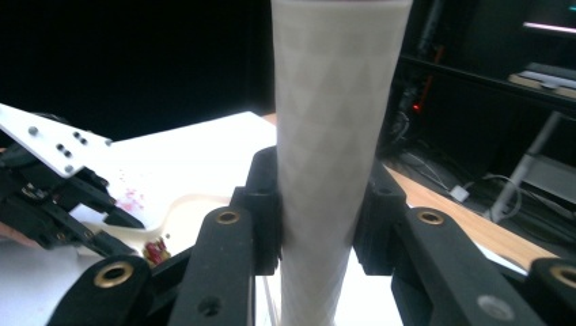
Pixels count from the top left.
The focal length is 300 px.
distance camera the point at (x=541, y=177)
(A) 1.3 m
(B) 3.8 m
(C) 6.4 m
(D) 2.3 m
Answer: (A)
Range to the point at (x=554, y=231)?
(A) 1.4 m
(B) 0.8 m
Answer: (A)
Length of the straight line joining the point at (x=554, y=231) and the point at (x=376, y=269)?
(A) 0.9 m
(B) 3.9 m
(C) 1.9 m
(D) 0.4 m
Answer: (C)
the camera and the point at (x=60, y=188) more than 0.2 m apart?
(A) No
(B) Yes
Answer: (B)
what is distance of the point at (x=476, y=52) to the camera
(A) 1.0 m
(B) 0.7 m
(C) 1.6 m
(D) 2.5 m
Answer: (C)
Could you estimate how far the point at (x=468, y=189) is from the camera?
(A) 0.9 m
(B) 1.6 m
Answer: (B)
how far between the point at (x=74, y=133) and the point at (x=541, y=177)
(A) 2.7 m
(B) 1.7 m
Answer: (B)
